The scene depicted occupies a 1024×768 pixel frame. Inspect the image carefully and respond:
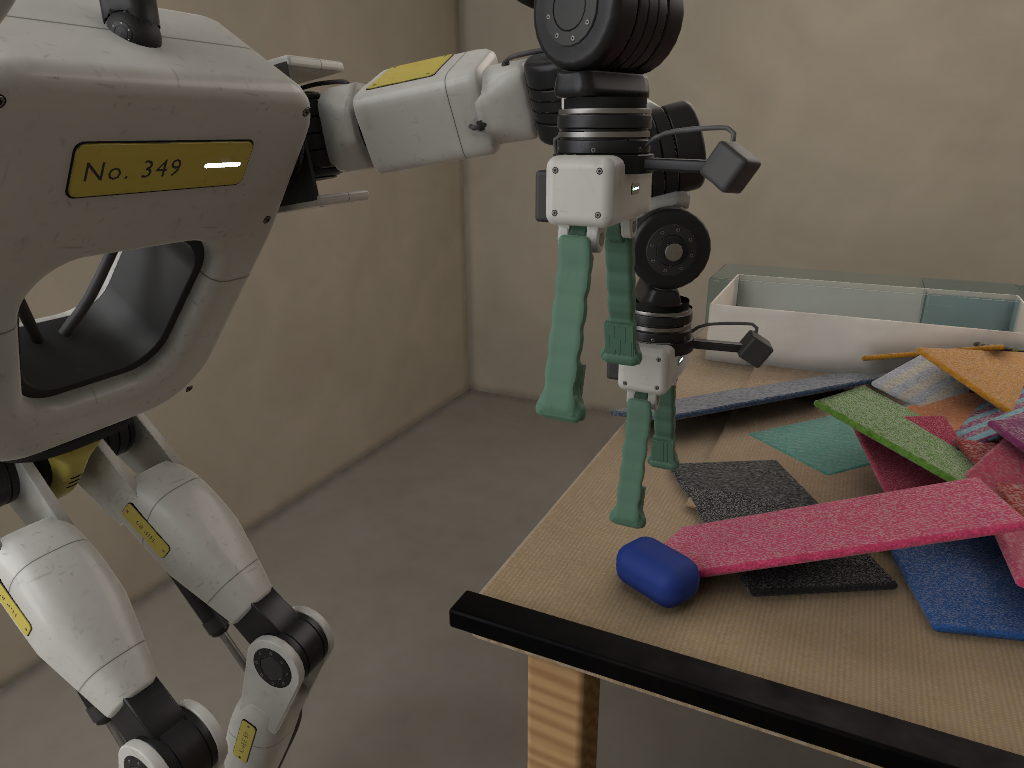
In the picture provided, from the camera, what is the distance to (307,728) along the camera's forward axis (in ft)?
5.05

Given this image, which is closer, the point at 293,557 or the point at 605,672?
the point at 605,672

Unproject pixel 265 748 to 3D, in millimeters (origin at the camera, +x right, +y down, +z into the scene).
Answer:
(-382, 566, 1094)

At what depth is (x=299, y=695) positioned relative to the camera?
110.3 centimetres

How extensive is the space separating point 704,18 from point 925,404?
6.570 feet

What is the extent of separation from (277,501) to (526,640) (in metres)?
1.91

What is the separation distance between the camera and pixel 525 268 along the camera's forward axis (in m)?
3.23

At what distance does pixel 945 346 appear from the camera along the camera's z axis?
53.59 inches

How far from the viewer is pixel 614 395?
127.22 inches

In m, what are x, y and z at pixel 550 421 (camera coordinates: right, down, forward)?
(0.173, 0.169, 3.169)

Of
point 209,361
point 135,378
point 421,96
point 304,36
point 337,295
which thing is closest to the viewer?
point 421,96

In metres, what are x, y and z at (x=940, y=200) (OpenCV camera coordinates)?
(1.495, -0.640, 2.460)

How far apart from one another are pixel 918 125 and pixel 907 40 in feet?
0.92

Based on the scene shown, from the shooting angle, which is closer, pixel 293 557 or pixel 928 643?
pixel 928 643

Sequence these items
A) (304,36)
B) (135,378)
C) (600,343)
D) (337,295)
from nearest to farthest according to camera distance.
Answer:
(135,378), (304,36), (337,295), (600,343)

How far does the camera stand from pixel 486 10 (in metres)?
2.95

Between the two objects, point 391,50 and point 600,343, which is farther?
point 600,343

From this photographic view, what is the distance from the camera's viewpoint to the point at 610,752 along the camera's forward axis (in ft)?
4.84

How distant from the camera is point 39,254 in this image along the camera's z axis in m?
0.67

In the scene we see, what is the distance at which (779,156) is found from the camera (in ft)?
8.65

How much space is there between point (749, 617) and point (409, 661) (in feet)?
3.91

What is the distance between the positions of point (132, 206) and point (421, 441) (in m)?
2.29

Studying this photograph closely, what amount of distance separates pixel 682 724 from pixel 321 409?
5.273ft
